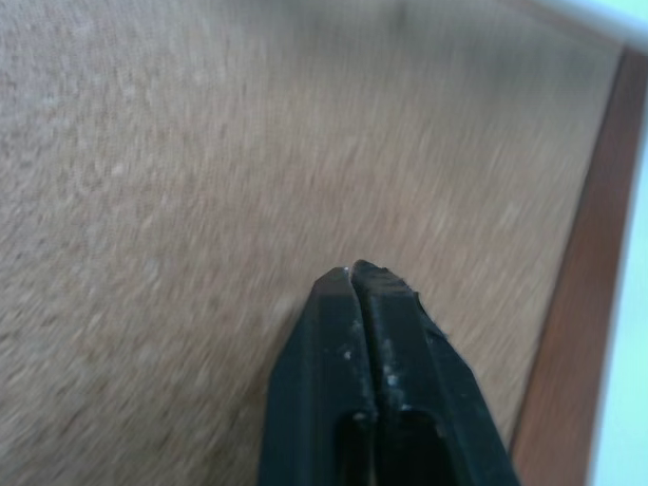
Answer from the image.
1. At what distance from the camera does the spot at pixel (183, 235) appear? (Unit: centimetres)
10.8 cm.
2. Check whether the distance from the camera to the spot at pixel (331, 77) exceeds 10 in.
No.
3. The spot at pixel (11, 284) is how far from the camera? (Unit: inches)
3.7 in.
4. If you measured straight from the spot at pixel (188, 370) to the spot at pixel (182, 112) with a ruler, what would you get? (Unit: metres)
0.084 m.
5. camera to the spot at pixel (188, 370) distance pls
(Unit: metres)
0.090 m.
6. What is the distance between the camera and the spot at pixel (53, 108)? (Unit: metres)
0.125 m.
